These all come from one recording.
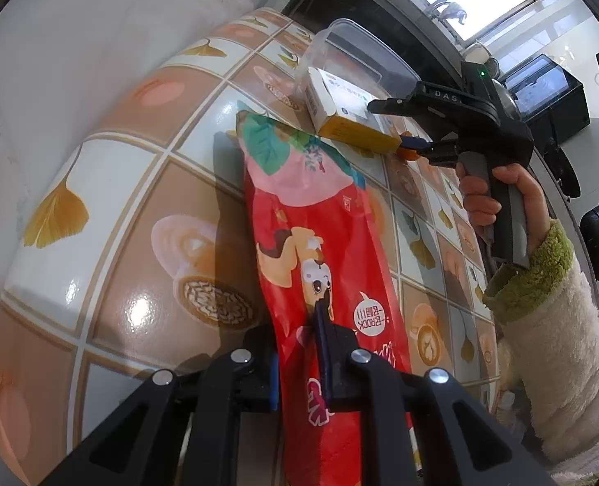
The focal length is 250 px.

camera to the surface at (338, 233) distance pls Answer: around 15.6 centimetres
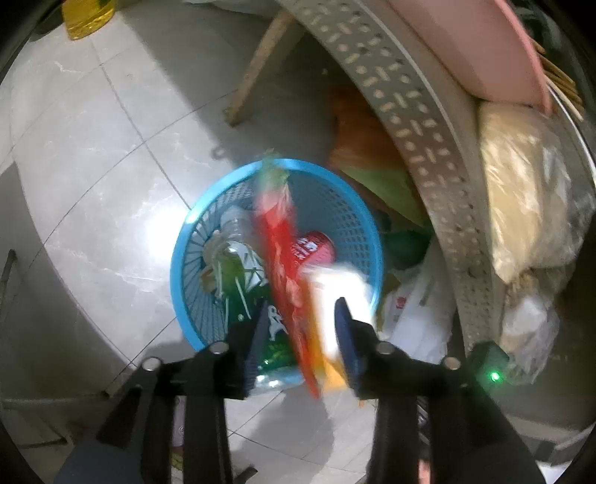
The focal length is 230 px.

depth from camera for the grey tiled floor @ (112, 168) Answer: around 29.2 centimetres
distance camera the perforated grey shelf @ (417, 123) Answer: around 12.0 centimetres
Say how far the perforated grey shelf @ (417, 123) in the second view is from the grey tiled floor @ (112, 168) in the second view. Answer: around 45.2 centimetres
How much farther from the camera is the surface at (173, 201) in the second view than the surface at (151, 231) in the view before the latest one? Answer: 25.7 centimetres
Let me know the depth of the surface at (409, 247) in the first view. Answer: around 23.5 centimetres
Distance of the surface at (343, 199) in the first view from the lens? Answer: around 16.5 centimetres
